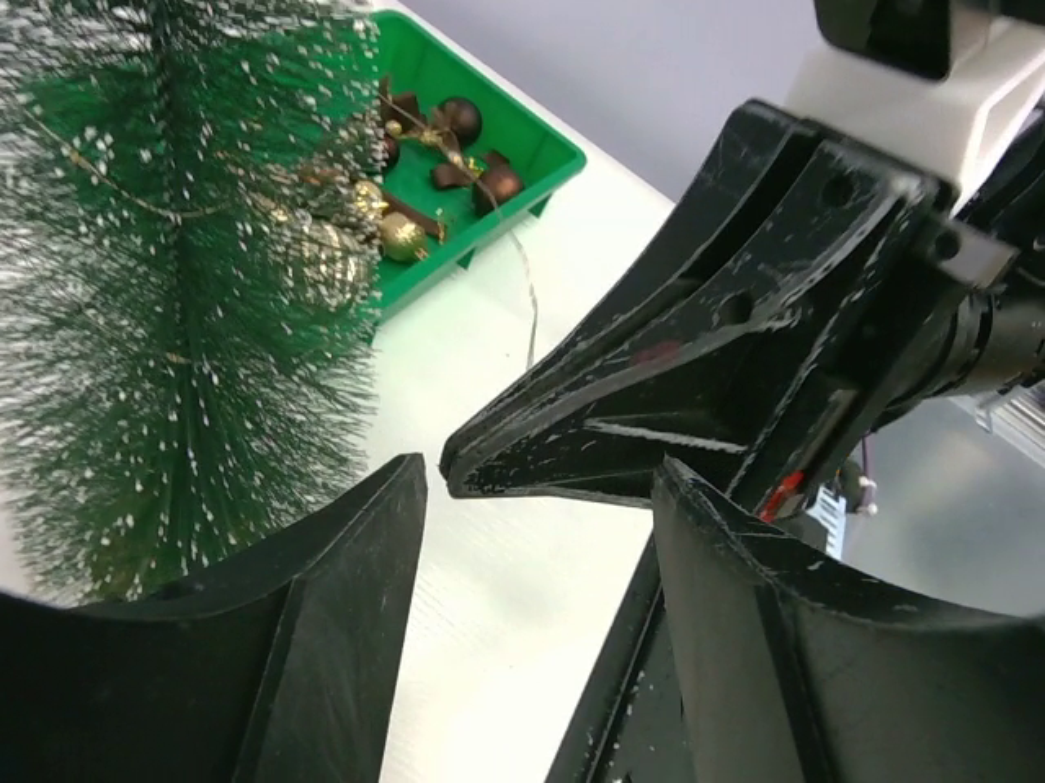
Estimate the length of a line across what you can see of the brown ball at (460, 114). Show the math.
Actual size ≈ 4.5 cm
Edge pixels: (447, 98), (478, 138)
Apparent size = √((478 − 447)² + (138 − 98)²) = 51 px
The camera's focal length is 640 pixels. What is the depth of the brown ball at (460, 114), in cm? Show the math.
Distance = focal length × actual size / apparent size = 640 × 4.5 / 51 = 56.5 cm
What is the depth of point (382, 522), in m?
0.11
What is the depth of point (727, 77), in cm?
70.9
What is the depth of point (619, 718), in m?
0.37
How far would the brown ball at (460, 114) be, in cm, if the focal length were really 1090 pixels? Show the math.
Distance = focal length × actual size / apparent size = 1090 × 4.5 / 51 = 96.2 cm
